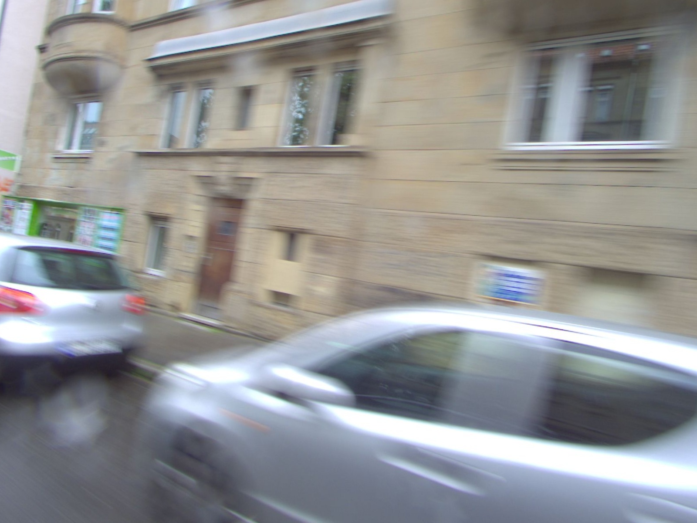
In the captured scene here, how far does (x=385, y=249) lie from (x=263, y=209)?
252 centimetres

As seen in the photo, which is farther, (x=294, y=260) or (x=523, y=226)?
(x=294, y=260)

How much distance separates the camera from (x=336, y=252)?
697 centimetres

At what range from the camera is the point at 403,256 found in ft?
21.6

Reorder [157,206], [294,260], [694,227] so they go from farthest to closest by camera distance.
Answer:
1. [157,206]
2. [294,260]
3. [694,227]

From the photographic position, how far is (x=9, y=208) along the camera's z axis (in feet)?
40.8

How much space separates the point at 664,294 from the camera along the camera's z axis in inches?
198

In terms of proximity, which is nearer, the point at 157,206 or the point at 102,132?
the point at 157,206

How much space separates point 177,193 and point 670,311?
28.0 ft

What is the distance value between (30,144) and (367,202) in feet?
38.4

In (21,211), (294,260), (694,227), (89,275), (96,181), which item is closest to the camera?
(89,275)

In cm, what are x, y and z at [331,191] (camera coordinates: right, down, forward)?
(-29, -113, 720)

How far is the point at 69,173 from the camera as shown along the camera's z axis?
454 inches

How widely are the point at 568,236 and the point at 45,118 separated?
1412cm

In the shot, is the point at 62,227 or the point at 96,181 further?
the point at 62,227

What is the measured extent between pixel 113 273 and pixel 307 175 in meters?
3.67

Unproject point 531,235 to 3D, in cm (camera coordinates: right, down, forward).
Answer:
(240, -33, 574)

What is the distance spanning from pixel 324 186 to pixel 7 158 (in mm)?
11122

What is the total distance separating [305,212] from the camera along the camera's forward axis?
24.2ft

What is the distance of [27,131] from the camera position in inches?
506

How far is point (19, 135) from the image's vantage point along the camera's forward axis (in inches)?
605

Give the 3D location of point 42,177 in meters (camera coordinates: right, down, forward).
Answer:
(-8.88, -2.34, 12.19)

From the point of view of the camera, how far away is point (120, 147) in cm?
1048
